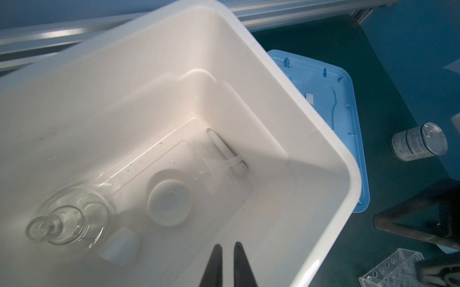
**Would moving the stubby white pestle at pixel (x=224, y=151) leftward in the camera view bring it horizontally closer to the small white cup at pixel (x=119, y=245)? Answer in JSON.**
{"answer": "yes"}

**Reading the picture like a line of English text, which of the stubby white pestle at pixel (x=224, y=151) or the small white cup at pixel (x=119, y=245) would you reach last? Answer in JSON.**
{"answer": "the stubby white pestle"}

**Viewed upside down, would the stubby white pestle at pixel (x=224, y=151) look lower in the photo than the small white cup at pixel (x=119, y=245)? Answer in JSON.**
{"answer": "yes"}

